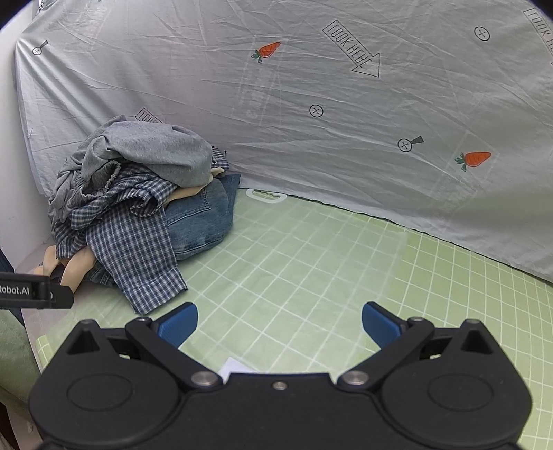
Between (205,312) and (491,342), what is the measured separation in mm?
356

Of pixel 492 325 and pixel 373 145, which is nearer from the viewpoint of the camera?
pixel 492 325

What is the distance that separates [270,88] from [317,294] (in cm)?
43.1

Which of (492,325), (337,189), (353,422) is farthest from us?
(337,189)

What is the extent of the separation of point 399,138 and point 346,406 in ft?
1.609

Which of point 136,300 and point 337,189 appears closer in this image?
point 136,300

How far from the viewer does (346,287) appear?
38.5 cm

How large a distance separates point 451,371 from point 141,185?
1.359 feet

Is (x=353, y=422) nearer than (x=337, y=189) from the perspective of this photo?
Yes

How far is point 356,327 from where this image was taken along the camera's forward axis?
33.0cm

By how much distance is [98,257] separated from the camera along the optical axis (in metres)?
0.325

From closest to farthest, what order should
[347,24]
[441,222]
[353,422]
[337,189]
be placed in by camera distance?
[353,422], [347,24], [441,222], [337,189]

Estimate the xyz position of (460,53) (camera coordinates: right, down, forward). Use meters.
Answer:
(0.301, -0.315, 0.269)

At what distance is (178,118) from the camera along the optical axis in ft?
1.861

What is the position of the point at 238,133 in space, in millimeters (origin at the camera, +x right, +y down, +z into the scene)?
(-106, -256, 575)

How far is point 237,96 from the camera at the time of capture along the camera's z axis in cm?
52.2

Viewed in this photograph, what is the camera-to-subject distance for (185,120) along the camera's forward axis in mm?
573

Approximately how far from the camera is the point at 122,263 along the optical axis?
13.65 inches

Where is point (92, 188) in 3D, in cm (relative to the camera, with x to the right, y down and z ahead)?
(-31.2, -8.4, 33.2)

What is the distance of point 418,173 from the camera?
44.4cm

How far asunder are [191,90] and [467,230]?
2.311 ft

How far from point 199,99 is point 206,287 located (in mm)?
452

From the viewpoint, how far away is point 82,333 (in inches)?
2.58
